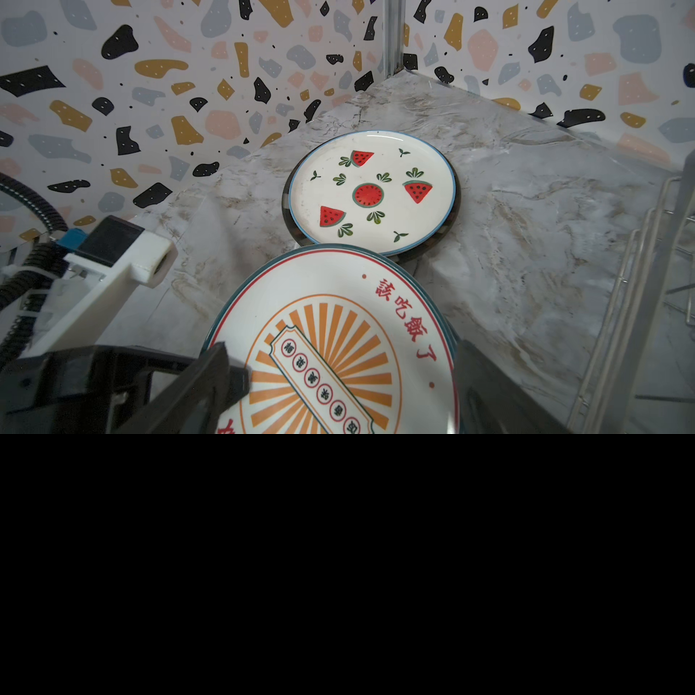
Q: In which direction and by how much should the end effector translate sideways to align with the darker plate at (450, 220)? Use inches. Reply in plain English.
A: It's 4.7in to the right.
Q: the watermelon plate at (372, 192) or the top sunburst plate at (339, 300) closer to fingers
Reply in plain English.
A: Pretty sure it's the top sunburst plate.
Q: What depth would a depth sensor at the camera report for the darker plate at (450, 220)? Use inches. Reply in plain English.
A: The depth is 10.4in.
